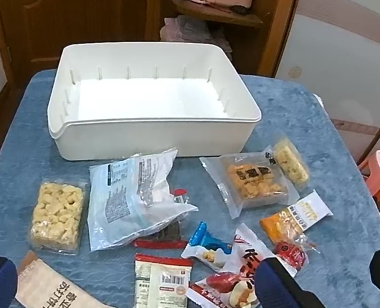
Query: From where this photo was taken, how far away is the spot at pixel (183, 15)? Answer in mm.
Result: 1364
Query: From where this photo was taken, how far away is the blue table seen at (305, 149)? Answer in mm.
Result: 530
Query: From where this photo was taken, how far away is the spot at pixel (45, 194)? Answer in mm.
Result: 338
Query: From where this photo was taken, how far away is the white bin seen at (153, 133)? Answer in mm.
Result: 401
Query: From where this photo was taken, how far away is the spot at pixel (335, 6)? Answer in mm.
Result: 811
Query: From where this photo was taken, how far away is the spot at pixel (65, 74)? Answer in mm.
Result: 499
